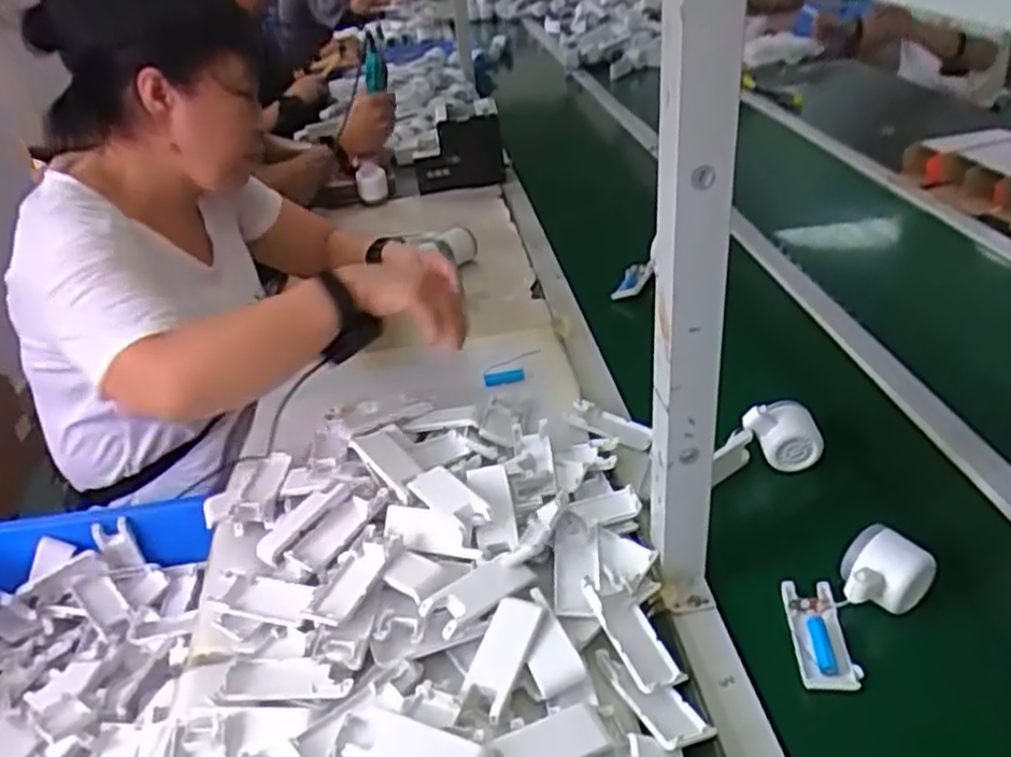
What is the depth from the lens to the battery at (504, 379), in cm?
99.6
